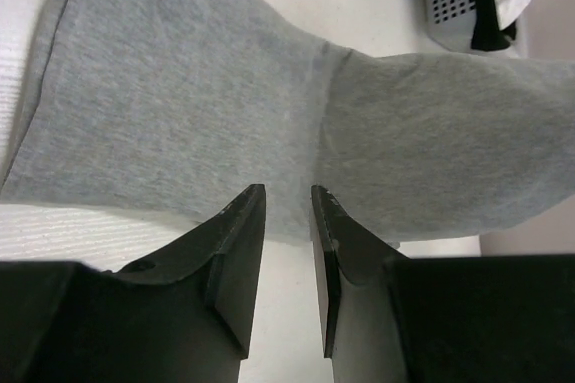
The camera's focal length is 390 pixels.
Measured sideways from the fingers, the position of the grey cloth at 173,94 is 7.6 cm left.
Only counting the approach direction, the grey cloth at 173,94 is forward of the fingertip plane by 10.5 cm.
